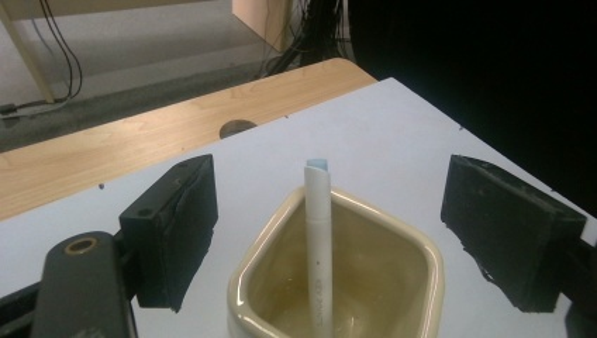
closer to camera: the surface at x=214, y=280 or the cream cup @ x=414, y=244? The closer one is the cream cup @ x=414, y=244.
For this photo, is the surface at x=197, y=300 or the white pen @ x=320, y=240 closer to the camera? The white pen @ x=320, y=240 is in front.
depth of the surface at x=169, y=13 relative to the surface at x=428, y=104, how much more
Measure in inches. My estimate is 64.1 inches.
Between the surface at x=148, y=110 and the surface at x=276, y=97, which is further from where the shot was taken? It would be the surface at x=148, y=110.
